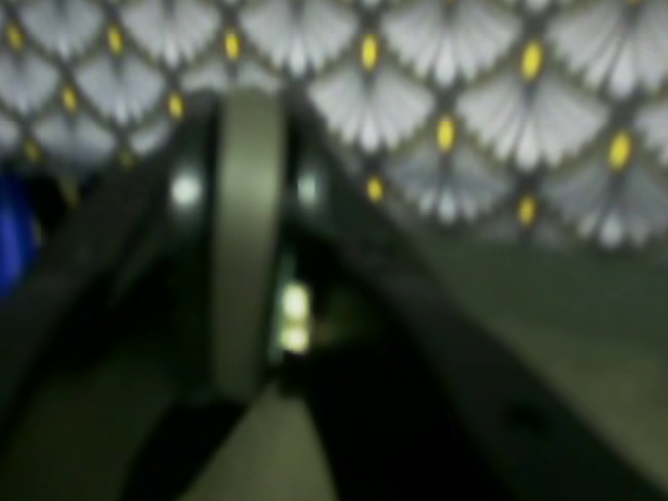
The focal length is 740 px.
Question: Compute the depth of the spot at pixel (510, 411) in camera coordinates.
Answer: ~0.068 meters

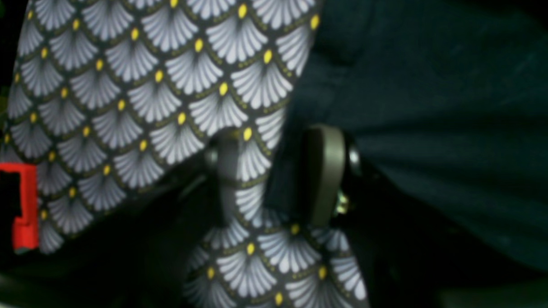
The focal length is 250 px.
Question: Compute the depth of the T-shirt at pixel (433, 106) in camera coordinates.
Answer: ~0.108 meters

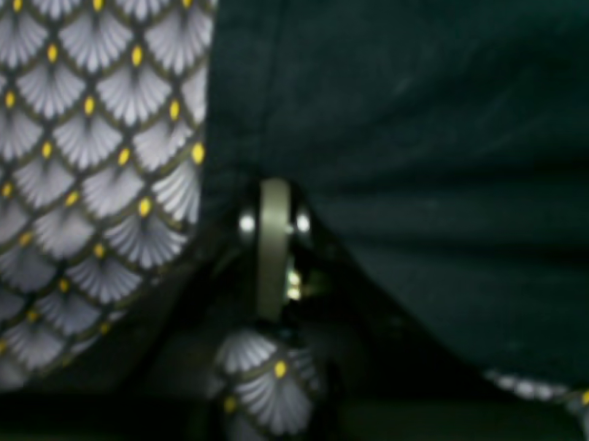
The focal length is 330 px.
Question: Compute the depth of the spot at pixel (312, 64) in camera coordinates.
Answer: ~0.109 meters

